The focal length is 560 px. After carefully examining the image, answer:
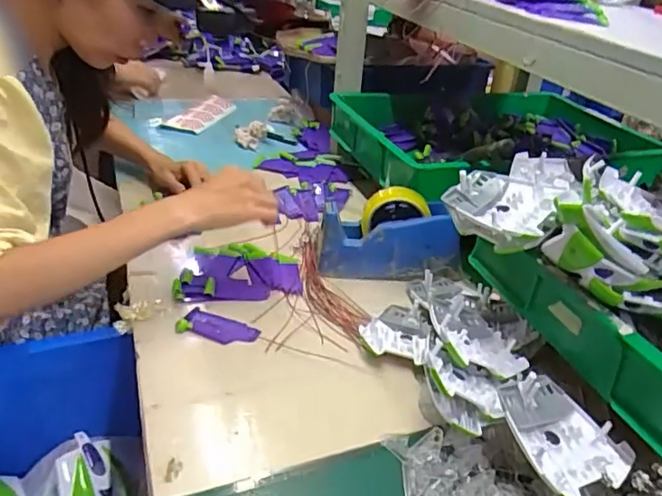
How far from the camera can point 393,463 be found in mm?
520

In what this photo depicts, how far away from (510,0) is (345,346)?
48.8cm

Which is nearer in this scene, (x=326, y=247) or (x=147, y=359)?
(x=147, y=359)

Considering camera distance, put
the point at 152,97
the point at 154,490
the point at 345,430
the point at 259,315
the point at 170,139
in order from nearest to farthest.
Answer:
1. the point at 154,490
2. the point at 345,430
3. the point at 259,315
4. the point at 170,139
5. the point at 152,97

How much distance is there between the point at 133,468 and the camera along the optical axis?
743mm

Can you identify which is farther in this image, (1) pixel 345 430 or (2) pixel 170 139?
(2) pixel 170 139

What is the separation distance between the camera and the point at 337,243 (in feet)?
2.527

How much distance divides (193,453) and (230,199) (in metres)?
0.291

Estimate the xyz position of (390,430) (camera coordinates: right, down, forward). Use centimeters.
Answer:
(6.0, 18.2, 55.5)

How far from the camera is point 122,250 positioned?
2.040 feet

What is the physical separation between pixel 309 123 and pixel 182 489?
2.968 feet

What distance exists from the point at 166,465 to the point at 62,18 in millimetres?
561

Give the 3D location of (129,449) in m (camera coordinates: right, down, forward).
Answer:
(-0.259, 0.262, 0.758)

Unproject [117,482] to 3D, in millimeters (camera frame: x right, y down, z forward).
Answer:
(-264, 293, 729)

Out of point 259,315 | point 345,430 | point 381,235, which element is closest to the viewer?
point 345,430

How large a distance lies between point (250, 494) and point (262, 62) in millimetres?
1466

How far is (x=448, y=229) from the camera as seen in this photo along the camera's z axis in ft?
2.487

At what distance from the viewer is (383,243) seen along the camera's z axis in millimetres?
770

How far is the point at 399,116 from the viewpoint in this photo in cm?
116.3

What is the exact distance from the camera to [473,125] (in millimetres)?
1045

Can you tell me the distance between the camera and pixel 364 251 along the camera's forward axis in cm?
77.3

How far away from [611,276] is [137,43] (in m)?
0.624

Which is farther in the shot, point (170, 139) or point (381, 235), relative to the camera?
point (170, 139)
